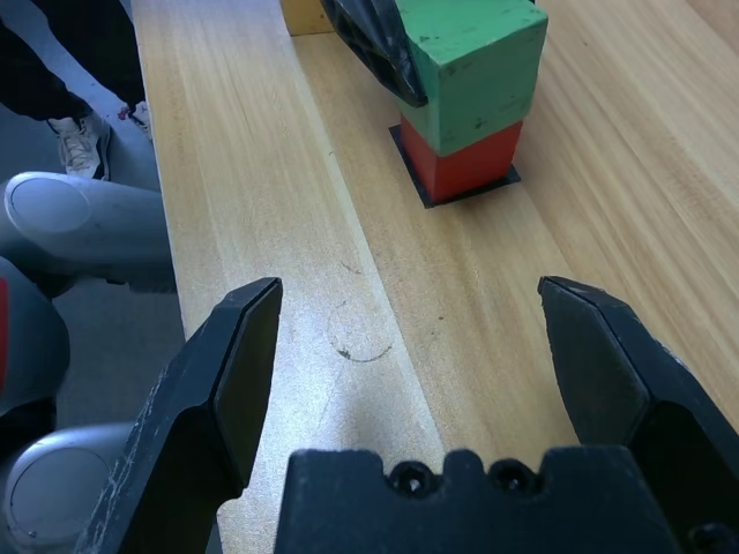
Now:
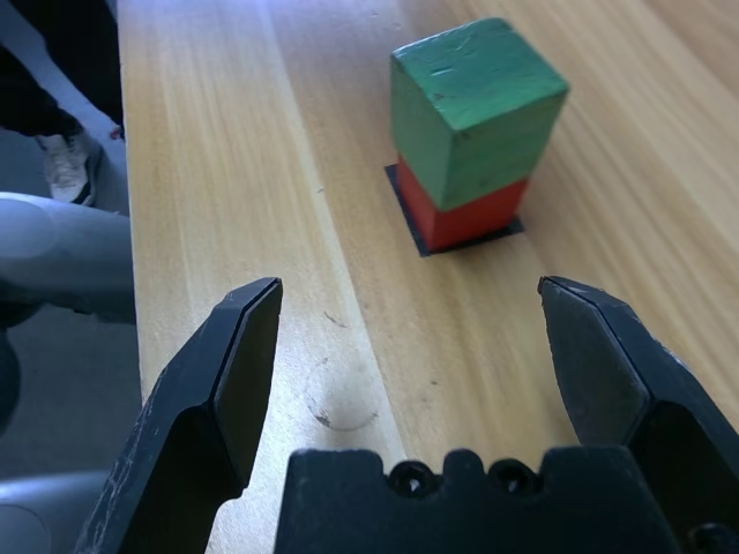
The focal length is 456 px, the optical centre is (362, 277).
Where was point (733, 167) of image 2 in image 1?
[720, 110]
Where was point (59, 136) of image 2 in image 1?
[70, 119]
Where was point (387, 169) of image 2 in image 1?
[391, 129]
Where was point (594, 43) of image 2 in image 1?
out of view
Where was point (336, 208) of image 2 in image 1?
[346, 168]
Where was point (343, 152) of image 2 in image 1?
[350, 116]
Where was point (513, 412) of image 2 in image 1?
[511, 340]
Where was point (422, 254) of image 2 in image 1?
[426, 206]
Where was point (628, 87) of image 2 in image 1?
[621, 36]
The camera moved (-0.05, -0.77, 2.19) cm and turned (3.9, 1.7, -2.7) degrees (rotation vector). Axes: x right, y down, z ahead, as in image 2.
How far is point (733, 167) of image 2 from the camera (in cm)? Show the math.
Match in image 1: (720, 110)
Lens distortion: small
With the camera's turn undone = (720, 110) rotated by (-3.9, -1.7, 2.7) degrees = (698, 164)
Disparity in x = 698 − 733 = -35 px
Pixels from centre = 698 − 362 = 336 px
Depth = (focal length × move right − pixels from centre × move ahead) ÷ disparity = (456 × (-0.05) − 336 × 2.19) ÷ (-35) = (-22.8 − 735.84) ÷ (-35) = -758.64 ÷ (-35) = 21.7 cm
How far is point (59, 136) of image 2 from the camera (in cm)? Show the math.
Match in image 1: (70, 119)
Lens distortion: small
With the camera's turn undone = (70, 119) rotated by (-3.9, -1.7, 2.7) degrees = (64, 137)
Disparity in x = 64 − 59 = 5 px, too small to triangulate
Depth by eye ≈ 116.3 cm
